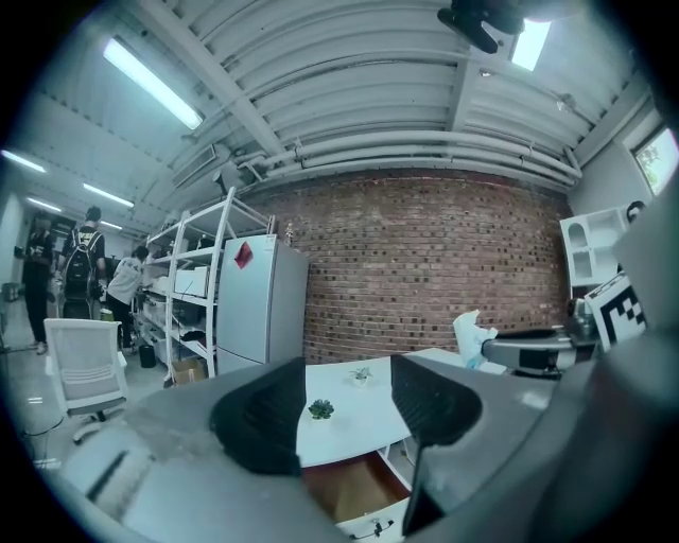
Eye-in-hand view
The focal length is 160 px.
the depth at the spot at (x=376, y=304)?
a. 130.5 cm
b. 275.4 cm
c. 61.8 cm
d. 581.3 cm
a

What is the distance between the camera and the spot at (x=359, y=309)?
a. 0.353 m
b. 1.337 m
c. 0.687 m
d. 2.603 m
b

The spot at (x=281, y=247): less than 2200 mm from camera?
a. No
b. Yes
b

